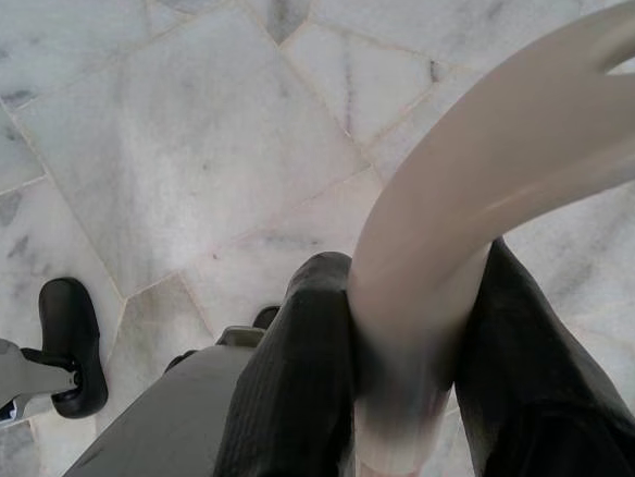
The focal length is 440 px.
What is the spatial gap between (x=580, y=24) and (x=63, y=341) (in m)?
0.683

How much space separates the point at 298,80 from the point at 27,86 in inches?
14.97

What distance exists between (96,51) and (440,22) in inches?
19.61

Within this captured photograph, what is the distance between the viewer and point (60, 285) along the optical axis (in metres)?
0.624

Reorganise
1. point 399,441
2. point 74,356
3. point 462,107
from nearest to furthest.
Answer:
1. point 462,107
2. point 399,441
3. point 74,356

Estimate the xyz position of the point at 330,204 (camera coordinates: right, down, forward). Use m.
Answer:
(0.019, -0.050, 0.646)

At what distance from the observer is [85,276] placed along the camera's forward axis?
64.3cm

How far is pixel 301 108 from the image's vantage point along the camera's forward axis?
2.090 ft

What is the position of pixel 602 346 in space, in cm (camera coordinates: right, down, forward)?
(44.6, 16.9, 67.6)

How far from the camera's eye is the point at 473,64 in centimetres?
64.6

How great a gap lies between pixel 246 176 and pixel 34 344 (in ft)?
1.275

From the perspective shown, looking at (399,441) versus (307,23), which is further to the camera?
(307,23)

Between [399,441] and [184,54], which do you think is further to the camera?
[184,54]

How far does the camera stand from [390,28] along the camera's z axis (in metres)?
0.637

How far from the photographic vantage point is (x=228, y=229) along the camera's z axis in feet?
2.114

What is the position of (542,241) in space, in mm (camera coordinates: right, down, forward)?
(344, 4, 666)

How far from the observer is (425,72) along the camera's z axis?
0.642m

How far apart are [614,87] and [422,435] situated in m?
0.072

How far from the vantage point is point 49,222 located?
2.092 ft

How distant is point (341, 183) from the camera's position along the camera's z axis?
645 millimetres

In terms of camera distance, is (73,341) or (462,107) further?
(73,341)

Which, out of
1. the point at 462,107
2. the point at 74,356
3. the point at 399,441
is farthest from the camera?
the point at 74,356

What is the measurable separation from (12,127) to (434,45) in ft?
2.017
